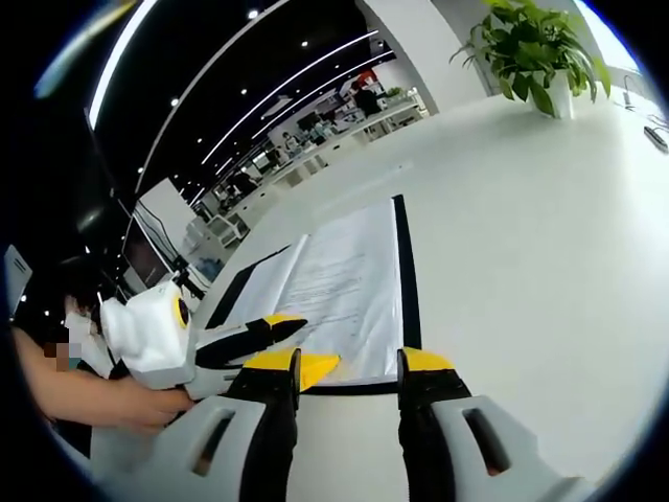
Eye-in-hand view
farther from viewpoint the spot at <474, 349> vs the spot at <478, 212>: spot at <478, 212>
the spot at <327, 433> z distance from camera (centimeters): 14
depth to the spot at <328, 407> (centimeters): 16
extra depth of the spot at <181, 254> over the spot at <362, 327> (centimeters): 314
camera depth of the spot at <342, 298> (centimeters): 24
